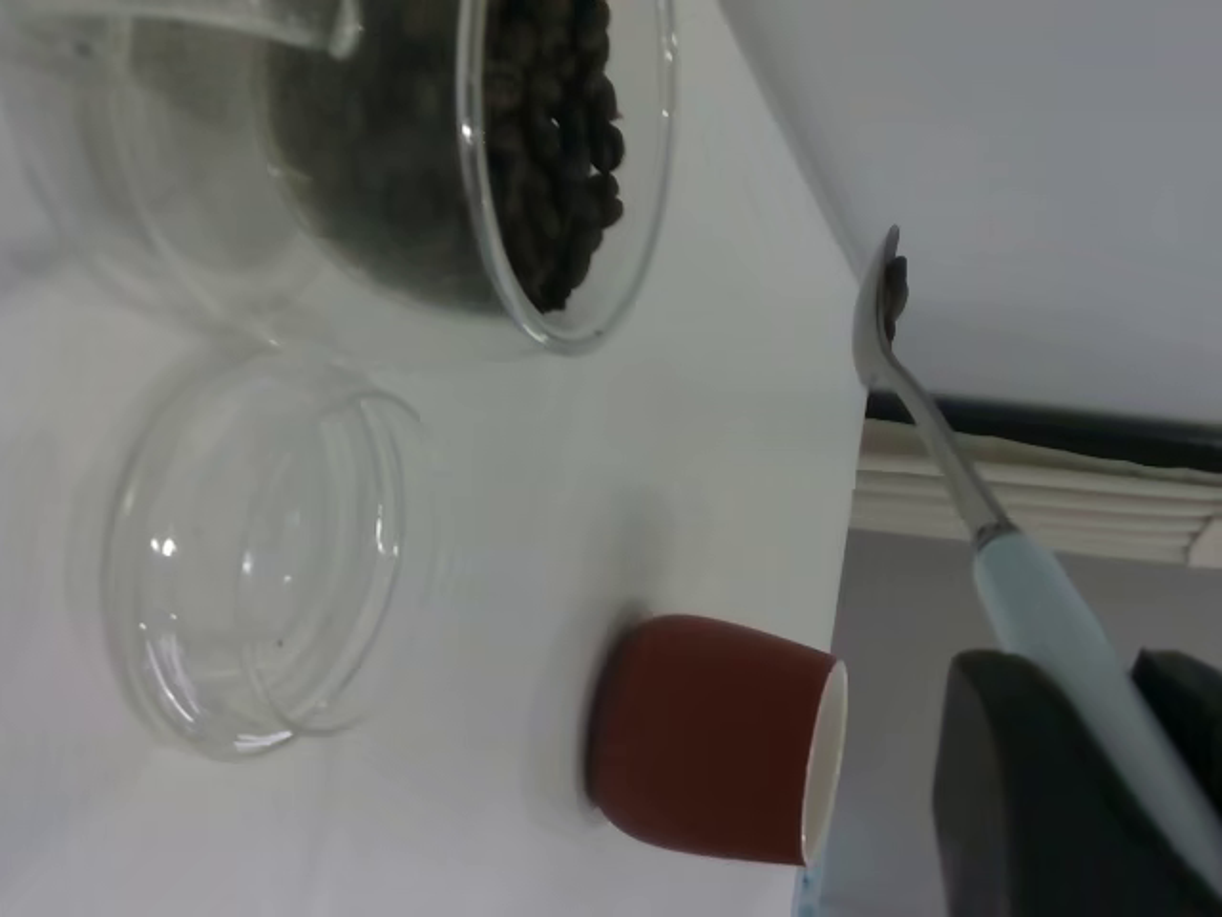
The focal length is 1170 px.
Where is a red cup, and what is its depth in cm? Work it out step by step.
Location: (718, 717)
Edges: (694, 853), (738, 624)
Apparent size = √((738 − 694)² + (853 − 624)²) = 233 px
Actual size ≈ 8.8 cm
Depth = focal length × actual size ÷ apparent size = 1170 × 8.8 ÷ 233 = 44.2 cm
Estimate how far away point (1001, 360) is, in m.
1.08
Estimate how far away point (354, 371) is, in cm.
28.4
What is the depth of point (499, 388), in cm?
35.5
